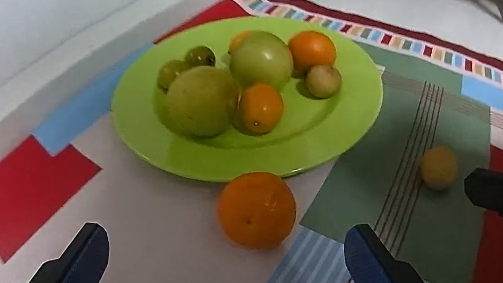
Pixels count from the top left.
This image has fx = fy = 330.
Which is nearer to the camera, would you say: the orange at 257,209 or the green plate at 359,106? the orange
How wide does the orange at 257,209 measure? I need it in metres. approximately 0.041 metres
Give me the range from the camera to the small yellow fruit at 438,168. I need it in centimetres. approximately 16.9 centimetres
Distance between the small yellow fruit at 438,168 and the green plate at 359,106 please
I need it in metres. approximately 0.076 metres
